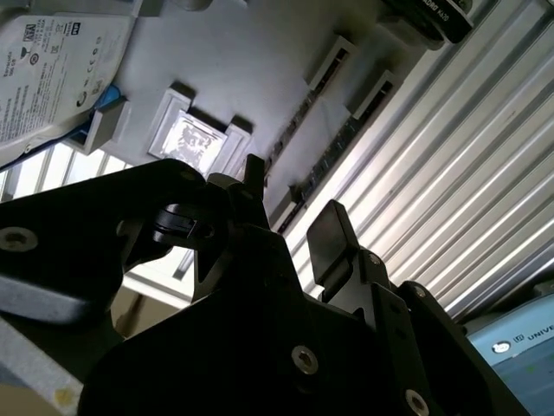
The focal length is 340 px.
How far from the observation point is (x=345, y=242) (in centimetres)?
12.8

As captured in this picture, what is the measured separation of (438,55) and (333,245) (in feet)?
0.583

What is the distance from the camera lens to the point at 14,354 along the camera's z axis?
0.058 meters

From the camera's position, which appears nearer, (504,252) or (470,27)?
(470,27)

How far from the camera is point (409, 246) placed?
1.034 feet

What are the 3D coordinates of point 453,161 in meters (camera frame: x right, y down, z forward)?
(0.142, -0.037, 0.273)

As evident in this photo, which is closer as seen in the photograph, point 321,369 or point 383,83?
point 321,369

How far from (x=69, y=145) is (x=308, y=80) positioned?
16.2cm

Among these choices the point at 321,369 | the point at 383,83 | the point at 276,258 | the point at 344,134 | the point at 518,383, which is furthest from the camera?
the point at 518,383

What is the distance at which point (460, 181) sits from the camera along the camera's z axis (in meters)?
0.282

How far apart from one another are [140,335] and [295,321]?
0.099 ft

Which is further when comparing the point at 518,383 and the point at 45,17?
the point at 518,383

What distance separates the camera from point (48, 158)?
26.7 centimetres

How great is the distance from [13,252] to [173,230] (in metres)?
0.042

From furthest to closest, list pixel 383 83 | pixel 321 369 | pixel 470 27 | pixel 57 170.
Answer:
1. pixel 57 170
2. pixel 383 83
3. pixel 470 27
4. pixel 321 369

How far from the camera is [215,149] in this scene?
0.248 meters

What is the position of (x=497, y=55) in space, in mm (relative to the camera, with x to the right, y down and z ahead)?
(152, -104, 233)

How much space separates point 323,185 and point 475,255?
17.7 centimetres

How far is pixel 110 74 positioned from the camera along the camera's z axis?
215 millimetres

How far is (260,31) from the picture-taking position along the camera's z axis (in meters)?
0.219

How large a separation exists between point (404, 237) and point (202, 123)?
201 mm

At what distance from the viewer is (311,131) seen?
0.252 m

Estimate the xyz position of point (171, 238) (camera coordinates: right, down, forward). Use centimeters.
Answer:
(-3.0, 0.9, 9.8)
